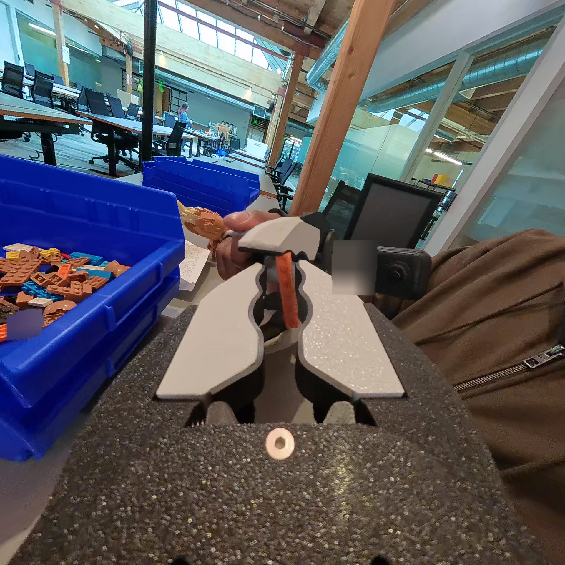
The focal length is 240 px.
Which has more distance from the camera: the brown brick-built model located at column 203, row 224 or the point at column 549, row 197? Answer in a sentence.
Seen from the camera, of the point at column 549, row 197 and the brown brick-built model located at column 203, row 224 the further one is the point at column 549, row 197.
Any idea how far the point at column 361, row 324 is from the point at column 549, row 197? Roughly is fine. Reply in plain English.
Straight-line distance, the point at column 361, row 324 to the point at column 549, row 197: 218 cm.
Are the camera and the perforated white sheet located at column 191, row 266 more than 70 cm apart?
No
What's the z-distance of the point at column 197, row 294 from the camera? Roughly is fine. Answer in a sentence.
The image puts the point at column 197, row 294 at a depth of 37 cm.
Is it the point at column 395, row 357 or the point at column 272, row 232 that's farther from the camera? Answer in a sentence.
Ranking the point at column 395, row 357 and the point at column 272, row 232 by depth, the farther comes out as the point at column 272, row 232.
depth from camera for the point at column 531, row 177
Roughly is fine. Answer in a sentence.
The distance between the lens and the point at column 531, row 177 is 156 cm.
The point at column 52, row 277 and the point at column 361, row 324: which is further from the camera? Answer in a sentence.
Of the point at column 52, row 277 and the point at column 361, row 324, the more remote from the camera is the point at column 52, row 277.
